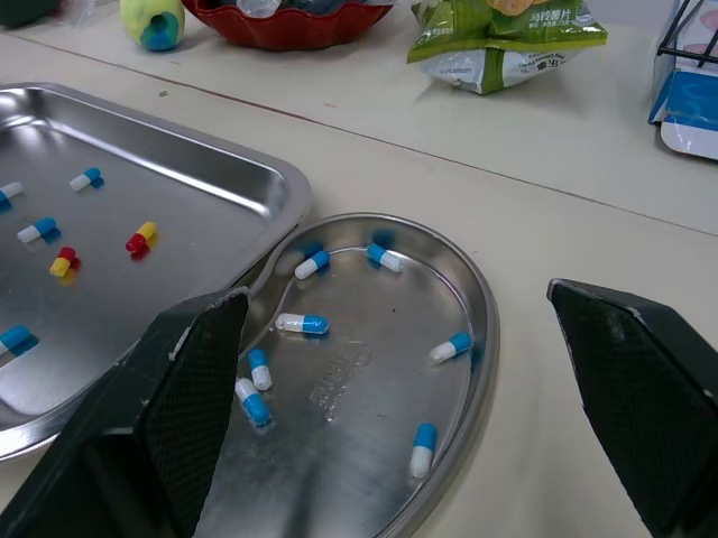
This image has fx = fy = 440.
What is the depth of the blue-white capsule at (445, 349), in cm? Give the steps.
Actual size ~ 2.0 cm
Opposite edges: (430, 357), (470, 337)
Size in pixels = sqrt((470 - 430)**2 + (357 - 337)**2) = 45 px
Distance from the camera = focal length * actual size / size in pixels = 440 * 2.0 / 45 = 19.6 cm
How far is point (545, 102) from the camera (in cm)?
37.1
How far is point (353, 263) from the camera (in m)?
0.23
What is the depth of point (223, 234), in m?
0.25
